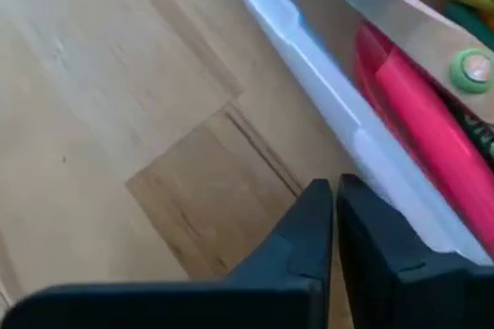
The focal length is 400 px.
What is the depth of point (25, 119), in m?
0.107
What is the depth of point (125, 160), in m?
0.106
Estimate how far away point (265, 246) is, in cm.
6.7
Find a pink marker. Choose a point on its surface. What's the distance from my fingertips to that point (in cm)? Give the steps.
Where the fingertips would meet: pixel (332, 194), depth ≈ 10.9 cm
Pink marker: pixel (433, 137), depth ≈ 8.5 cm
Forward = object depth − fingertip depth = 8.5 − 10.9 = -2.4 cm
Right of the fingertips ≈ 1.9 cm
Down from the fingertips ≈ -1.6 cm
Distance = √(forward² + right² + down²) = √((-2.4)² + 1.9² + (-1.6)²) = 3.5 cm
